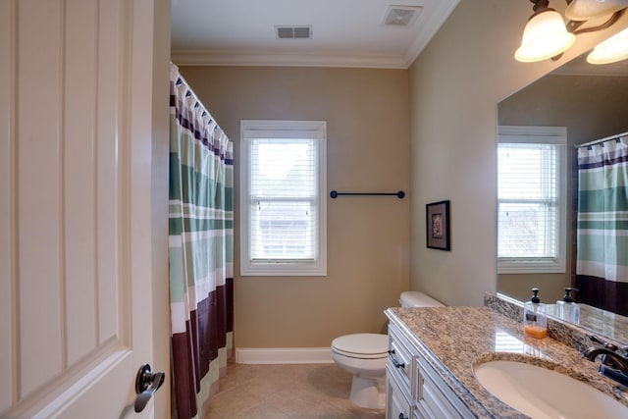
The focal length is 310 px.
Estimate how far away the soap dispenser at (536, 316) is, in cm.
122.8
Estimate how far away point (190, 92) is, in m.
1.610
